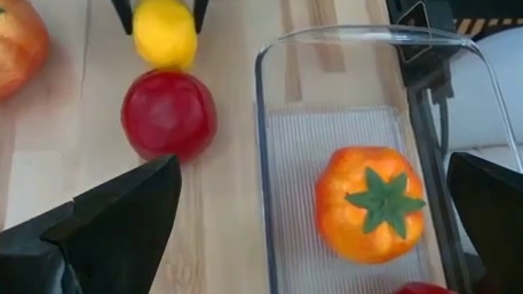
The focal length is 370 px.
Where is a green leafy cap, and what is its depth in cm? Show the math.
Location: (385, 201)
Opposite edges: (346, 197), (420, 208)
Span in the image = √((420 − 346)² + (208 − 197)²) = 75 px
Real span ≈ 4.8 cm
Depth = focal length × real span ÷ span in the image = 370 × 4.8 ÷ 75 = 23.7 cm
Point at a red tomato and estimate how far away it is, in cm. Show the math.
Location: (168, 108)
Opposite edges: (121, 114), (215, 117)
Span in the image = √((215 − 121)² + (117 − 114)²) = 94 px
Real span ≈ 6.2 cm
Depth = focal length × real span ÷ span in the image = 370 × 6.2 ÷ 94 = 24.4 cm
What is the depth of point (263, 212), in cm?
28.2
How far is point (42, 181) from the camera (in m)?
0.261
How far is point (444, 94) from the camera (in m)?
0.327
